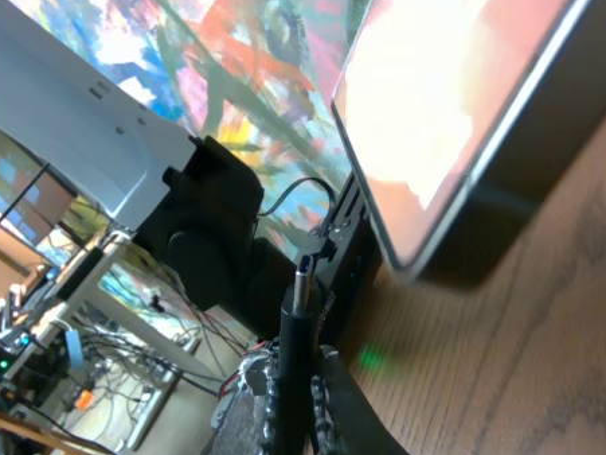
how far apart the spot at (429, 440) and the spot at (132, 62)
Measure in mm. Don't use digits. One thousand one hundred forty-three millimetres
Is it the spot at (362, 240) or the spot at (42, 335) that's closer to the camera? The spot at (362, 240)
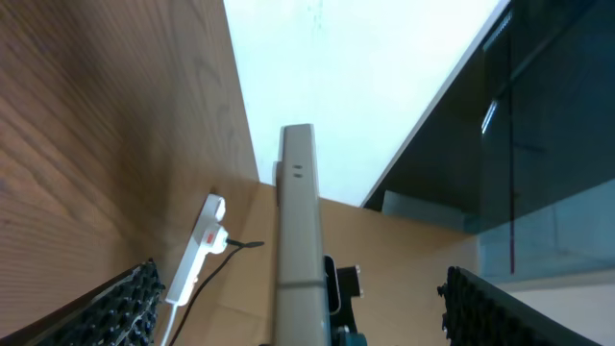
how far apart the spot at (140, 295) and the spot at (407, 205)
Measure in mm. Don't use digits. One thousand fifty-two millimetres
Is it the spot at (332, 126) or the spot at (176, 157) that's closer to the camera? The spot at (176, 157)
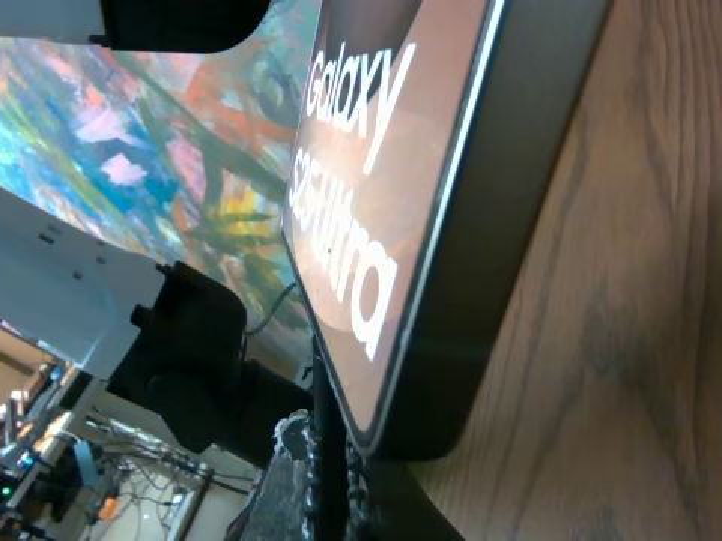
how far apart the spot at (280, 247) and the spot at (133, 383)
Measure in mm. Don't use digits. Nine hundred sixty-nine millimetres
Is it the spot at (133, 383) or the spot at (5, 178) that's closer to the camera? The spot at (133, 383)
